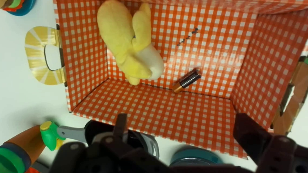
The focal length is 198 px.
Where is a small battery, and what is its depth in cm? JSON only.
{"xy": [188, 81], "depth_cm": 31.0}
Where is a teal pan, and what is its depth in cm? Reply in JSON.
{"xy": [195, 156], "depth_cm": 37.4}
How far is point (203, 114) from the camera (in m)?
0.293
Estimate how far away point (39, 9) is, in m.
0.346
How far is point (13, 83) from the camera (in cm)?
45.3
